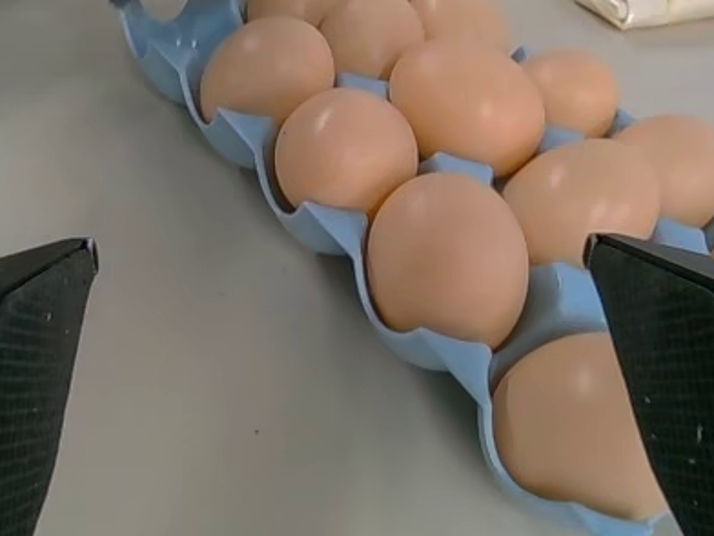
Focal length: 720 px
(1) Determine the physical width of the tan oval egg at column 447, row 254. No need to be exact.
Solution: about 4 cm
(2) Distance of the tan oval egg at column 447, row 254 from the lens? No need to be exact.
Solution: about 18 cm
